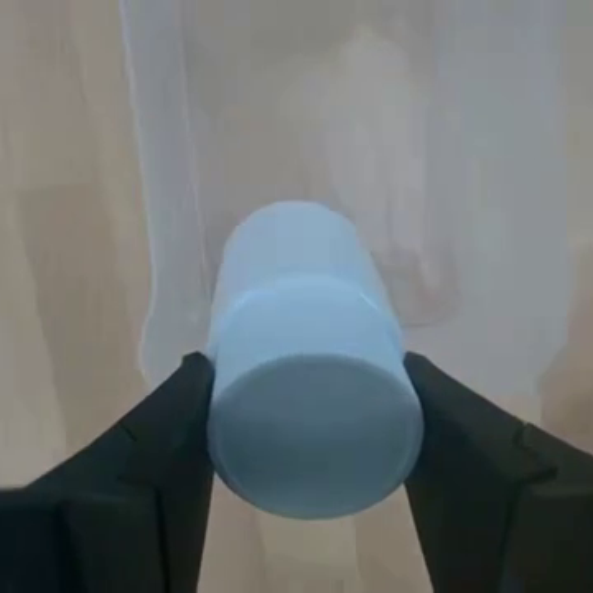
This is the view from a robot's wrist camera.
Edge to edge, how wide is the white bottle at pixel [303, 371]? Reply in plain English.
=> 3.3 centimeters wide.
